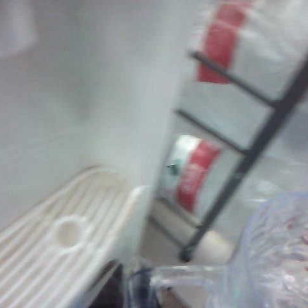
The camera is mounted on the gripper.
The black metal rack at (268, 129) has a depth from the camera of 34 centimeters.
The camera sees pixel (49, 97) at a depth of 14 centimeters.
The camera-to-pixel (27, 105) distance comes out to 13 centimeters.
